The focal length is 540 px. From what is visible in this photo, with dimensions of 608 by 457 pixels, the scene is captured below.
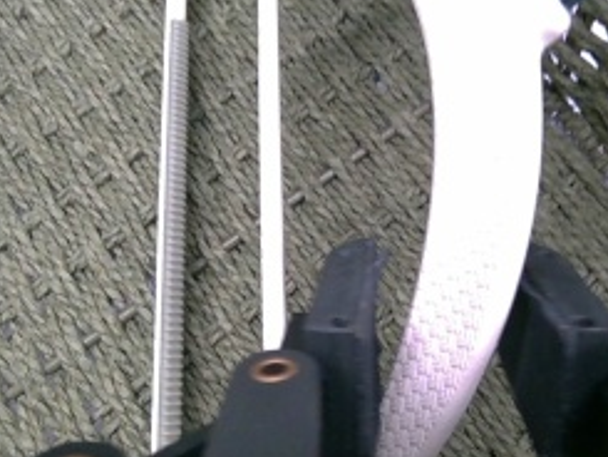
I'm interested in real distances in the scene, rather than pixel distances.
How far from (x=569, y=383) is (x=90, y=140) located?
7.00 inches

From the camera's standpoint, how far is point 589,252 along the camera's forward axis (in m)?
0.154

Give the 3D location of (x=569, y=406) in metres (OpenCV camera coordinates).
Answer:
(0.036, 0.024, 0.069)

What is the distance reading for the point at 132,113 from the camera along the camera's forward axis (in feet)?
0.655

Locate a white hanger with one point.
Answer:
(472, 264)

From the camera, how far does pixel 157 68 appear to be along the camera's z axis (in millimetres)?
204

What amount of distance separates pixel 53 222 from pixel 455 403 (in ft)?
0.522

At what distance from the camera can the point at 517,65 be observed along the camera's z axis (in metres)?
0.068

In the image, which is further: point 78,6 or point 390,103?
point 78,6

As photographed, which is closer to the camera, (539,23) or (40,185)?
(539,23)

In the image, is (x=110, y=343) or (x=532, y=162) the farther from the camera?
(x=110, y=343)

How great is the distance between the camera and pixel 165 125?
194mm

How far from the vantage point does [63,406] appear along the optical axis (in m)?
0.172

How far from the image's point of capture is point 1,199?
0.199 metres

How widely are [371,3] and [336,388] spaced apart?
6.27 inches

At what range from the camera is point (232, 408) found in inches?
2.51

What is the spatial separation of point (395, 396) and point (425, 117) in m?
0.120

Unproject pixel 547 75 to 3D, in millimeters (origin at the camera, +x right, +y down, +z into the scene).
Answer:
(79, -50, 168)
